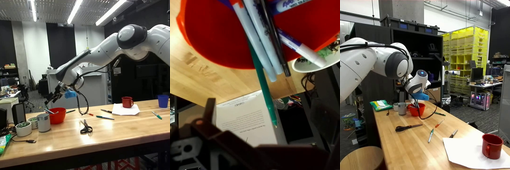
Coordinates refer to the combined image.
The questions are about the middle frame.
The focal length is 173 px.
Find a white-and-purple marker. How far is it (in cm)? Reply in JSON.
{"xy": [307, 53], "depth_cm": 16.8}
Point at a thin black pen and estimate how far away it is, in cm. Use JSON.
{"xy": [281, 55], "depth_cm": 17.3}
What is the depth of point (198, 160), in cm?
11.0
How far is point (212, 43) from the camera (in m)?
0.171
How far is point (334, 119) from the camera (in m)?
0.125
